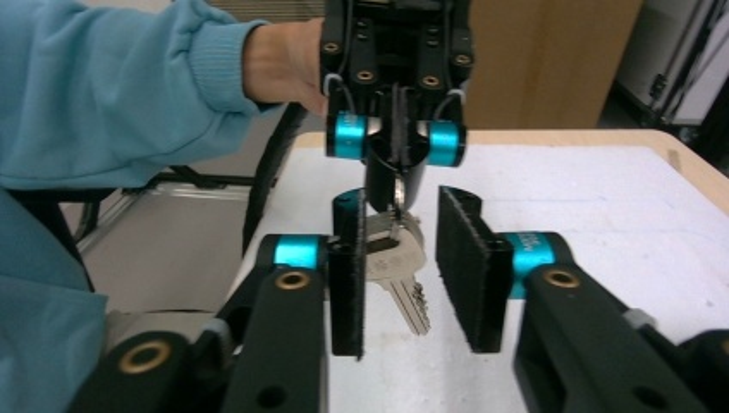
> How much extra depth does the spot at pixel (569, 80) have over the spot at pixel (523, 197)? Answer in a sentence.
Along the optical axis, the spot at pixel (569, 80) is offset behind the spot at pixel (523, 197) by 1.306 m.
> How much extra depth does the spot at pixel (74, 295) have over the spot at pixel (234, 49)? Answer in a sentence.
Along the optical axis, the spot at pixel (74, 295) is offset behind the spot at pixel (234, 49) by 0.103 m.
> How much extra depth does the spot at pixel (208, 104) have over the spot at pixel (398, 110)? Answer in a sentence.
Along the optical axis, the spot at pixel (208, 104) is offset behind the spot at pixel (398, 110) by 0.167 m.
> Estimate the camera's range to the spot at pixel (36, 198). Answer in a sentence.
The depth of the spot at pixel (36, 198) is 0.368 m.
